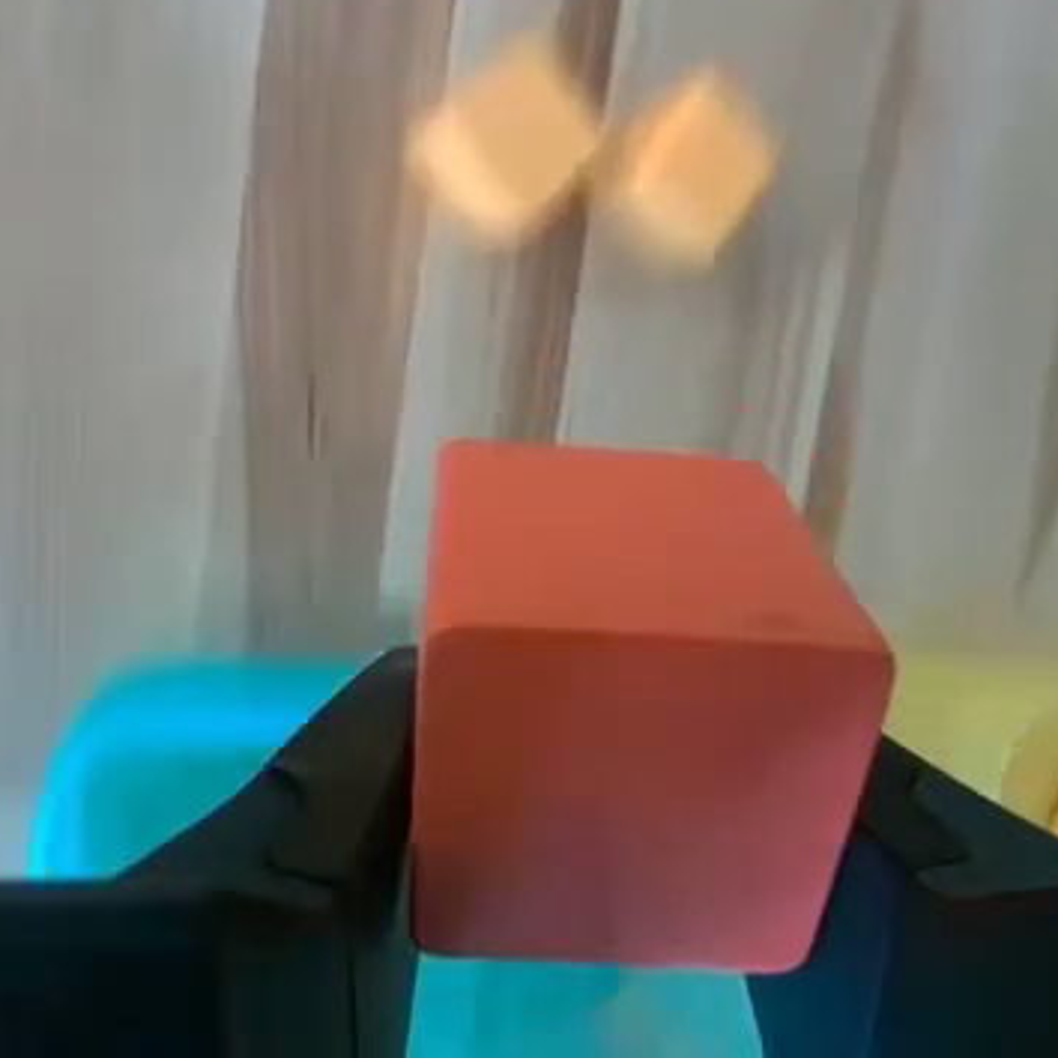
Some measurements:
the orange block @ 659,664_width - 3.1 centimetres
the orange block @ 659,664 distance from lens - 6.3 centimetres
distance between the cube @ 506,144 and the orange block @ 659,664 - 17.8 centimetres
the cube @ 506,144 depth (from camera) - 21.4 centimetres
